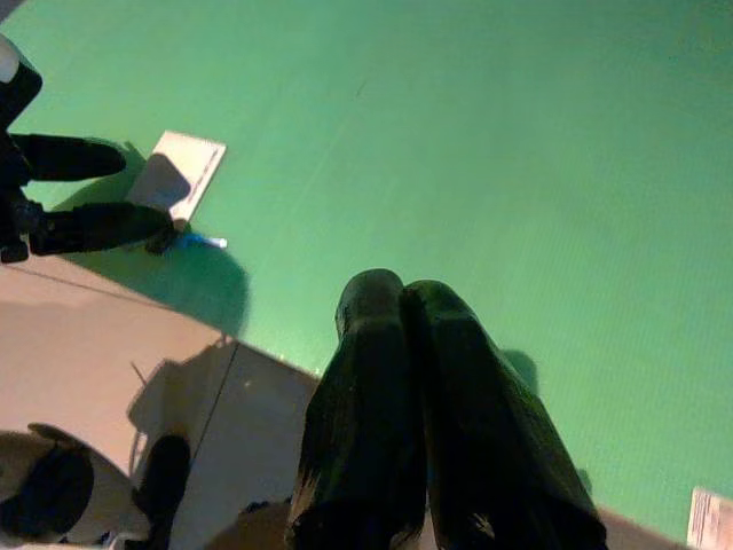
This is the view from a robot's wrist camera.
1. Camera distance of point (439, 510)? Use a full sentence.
Relative to the camera, point (439, 510) sits at a depth of 6.5 cm.
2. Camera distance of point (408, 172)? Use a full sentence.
Relative to the camera, point (408, 172) sits at a depth of 29.5 cm.
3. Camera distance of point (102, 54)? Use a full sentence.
Relative to the camera, point (102, 54) sits at a depth of 35.7 cm.
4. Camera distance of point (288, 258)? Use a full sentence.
Relative to the camera, point (288, 258) sits at a depth of 27.4 cm.
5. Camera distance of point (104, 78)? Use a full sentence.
Relative to the camera, point (104, 78) sits at a depth of 34.4 cm.
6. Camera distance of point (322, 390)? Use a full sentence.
Relative to the camera, point (322, 390) sits at a depth of 6.7 cm.
